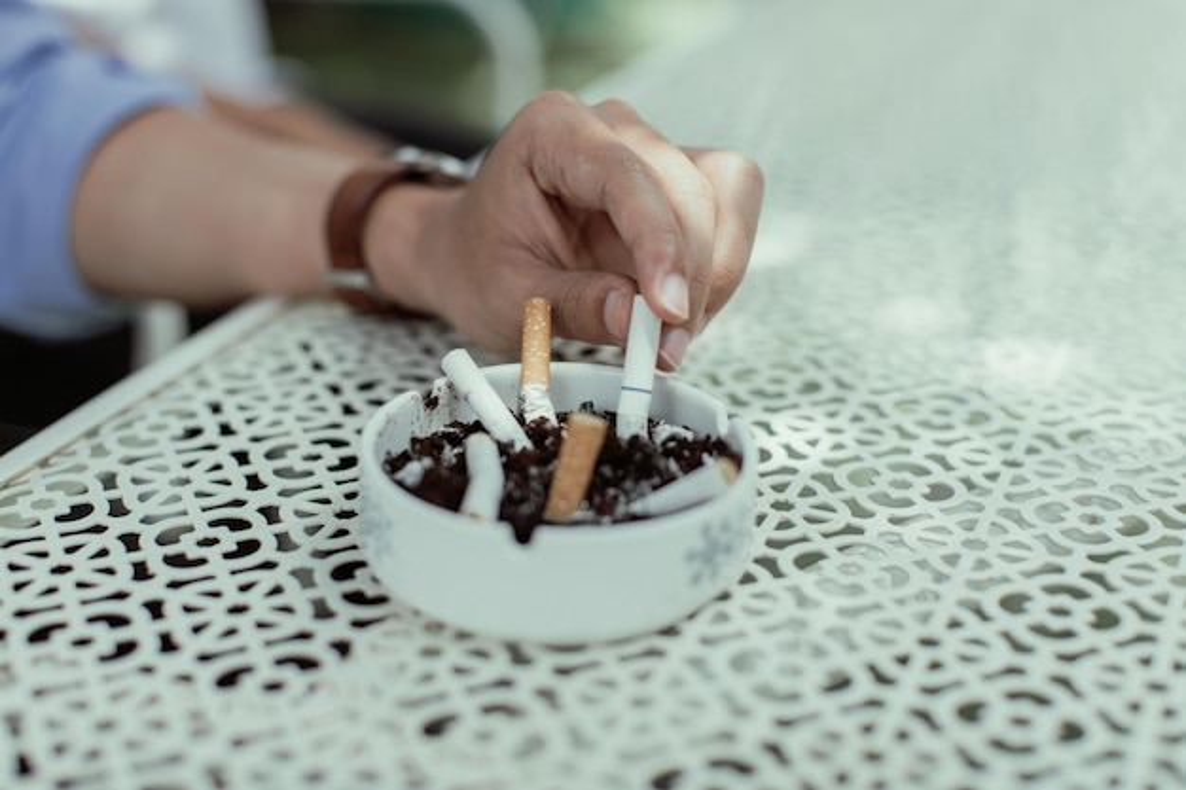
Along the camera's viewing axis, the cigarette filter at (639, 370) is 18.9 inches out.
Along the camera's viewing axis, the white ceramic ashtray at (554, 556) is 16.4 inches out.
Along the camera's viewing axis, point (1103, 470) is 20.7 inches out.
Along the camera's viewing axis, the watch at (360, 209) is 25.8 inches out.
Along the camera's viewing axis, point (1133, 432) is 21.6 inches out.
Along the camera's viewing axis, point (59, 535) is 19.0 inches out.
